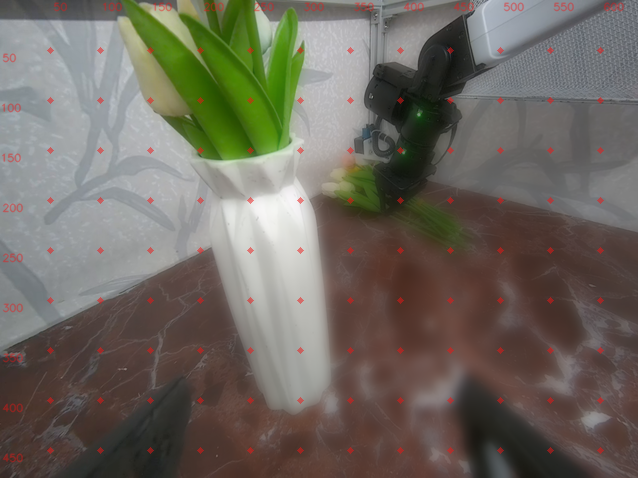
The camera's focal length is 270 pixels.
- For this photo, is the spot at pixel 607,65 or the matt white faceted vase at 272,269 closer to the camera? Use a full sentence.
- Between the spot at pixel 607,65 and the matt white faceted vase at 272,269, the one more in the foreground is the matt white faceted vase at 272,269.
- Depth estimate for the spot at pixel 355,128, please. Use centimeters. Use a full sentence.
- From the viewpoint of this photo, the spot at pixel 355,128 is 77.2 centimetres away.
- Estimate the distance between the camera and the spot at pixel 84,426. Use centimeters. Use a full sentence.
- The spot at pixel 84,426 sits 28.2 centimetres from the camera.
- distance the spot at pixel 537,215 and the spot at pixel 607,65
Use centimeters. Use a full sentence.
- The distance separating the spot at pixel 537,215 and the spot at pixel 607,65 is roughly 24.7 centimetres.
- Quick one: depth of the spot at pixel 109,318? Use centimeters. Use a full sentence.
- The spot at pixel 109,318 sits 40.3 centimetres from the camera.
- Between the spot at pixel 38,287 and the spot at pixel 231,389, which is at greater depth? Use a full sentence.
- Seen from the camera, of the spot at pixel 38,287 and the spot at pixel 231,389 the further one is the spot at pixel 38,287.
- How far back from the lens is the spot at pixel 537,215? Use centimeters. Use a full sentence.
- The z-distance from the camera to the spot at pixel 537,215 is 52.5 centimetres.
